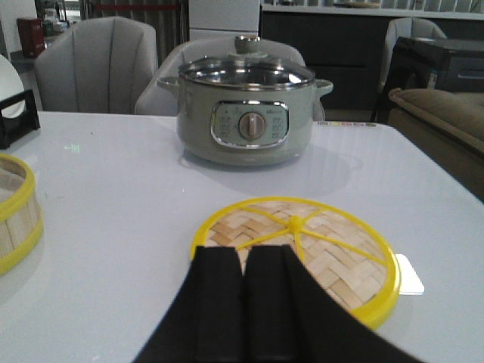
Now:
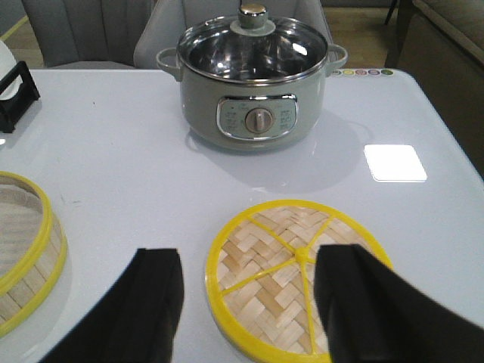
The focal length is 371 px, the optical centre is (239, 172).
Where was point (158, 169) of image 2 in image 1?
[148, 178]
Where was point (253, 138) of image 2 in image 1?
[246, 146]
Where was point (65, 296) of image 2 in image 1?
[32, 267]
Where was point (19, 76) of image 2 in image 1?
[24, 101]
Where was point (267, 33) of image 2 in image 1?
[260, 56]
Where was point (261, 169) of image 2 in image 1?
[253, 181]
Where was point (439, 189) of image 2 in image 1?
[433, 200]
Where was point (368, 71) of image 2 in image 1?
[353, 124]
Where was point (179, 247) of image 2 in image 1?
[164, 233]
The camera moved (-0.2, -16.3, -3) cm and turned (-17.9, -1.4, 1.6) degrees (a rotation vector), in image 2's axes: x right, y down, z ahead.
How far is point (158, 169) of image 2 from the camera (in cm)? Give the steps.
Same point in image 1: (148, 178)
Lens distortion: small
With the camera's turn undone = (148, 178) rotated by (17.9, 1.4, -1.6) degrees = (152, 62)
Parallax in y = 62 - 169 = -107 px
Pixels from centre = 62 - 172 = -110 px
Depth = (focal length * move down - pixels from centre * move ahead) / parallax = (371 * (-16.3) - (-110) * (-3)) / (-107) = (-6047.3 - 330) / (-107) = -6377.3 / (-107) = 59.6 cm
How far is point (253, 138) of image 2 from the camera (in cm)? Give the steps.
Same point in image 1: (246, 146)
Lens distortion: small
With the camera's turn undone = (246, 146) rotated by (17.9, 1.4, -1.6) degrees = (254, 22)
Parallax in y = 22 - 138 = -116 px
Pixels from centre = 22 - 172 = -150 px
Depth = (focal length * move down - pixels from centre * move ahead) / parallax = (371 * (-16.3) - (-150) * (-3)) / (-116) = (-6047.3 - 450) / (-116) = -6497.3 / (-116) = 56.0 cm
